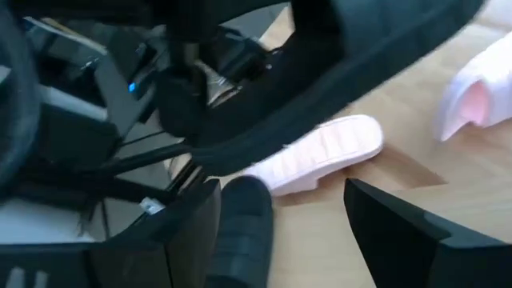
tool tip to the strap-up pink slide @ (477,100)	32.9 cm.
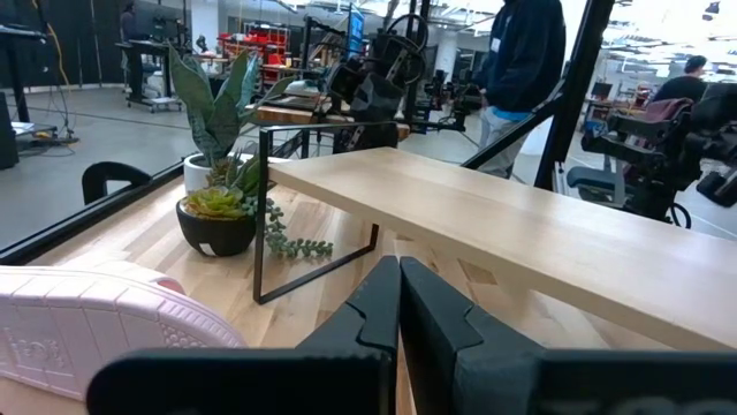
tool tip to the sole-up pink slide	23.4 cm.
